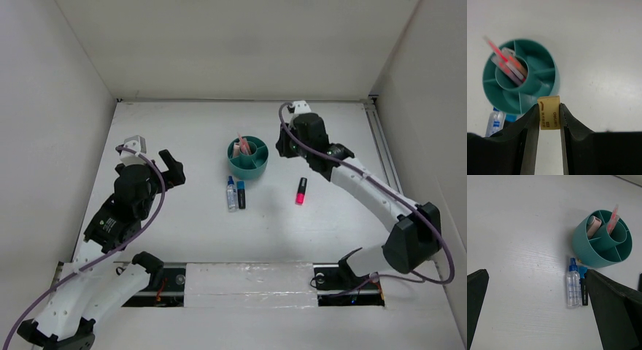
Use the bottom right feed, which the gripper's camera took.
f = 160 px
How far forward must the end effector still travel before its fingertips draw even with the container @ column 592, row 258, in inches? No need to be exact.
7

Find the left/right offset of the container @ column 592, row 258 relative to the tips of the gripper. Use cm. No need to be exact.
right: 13

